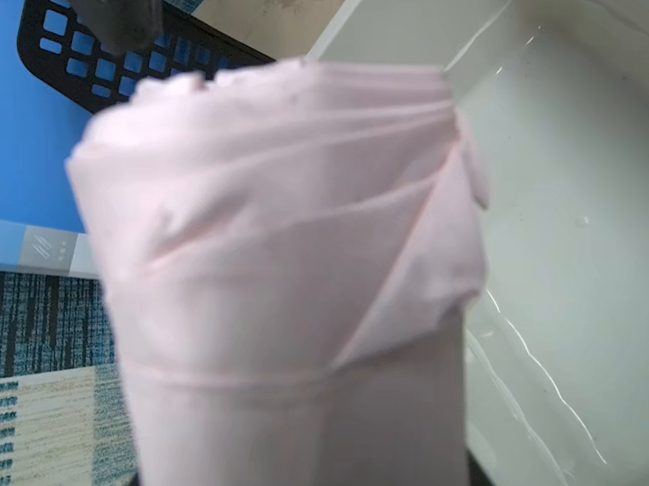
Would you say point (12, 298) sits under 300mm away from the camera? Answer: no
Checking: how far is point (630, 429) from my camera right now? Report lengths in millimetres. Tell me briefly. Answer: 263mm.
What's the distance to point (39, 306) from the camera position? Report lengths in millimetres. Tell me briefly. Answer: Close to 532mm.
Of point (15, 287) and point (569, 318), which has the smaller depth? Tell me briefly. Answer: Closer: point (569, 318)
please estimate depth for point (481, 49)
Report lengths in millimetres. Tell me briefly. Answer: I'd estimate 303mm.
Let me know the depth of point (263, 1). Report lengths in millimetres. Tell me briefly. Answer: The depth is 548mm.
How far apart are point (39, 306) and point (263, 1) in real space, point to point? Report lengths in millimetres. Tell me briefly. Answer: Just about 473mm.
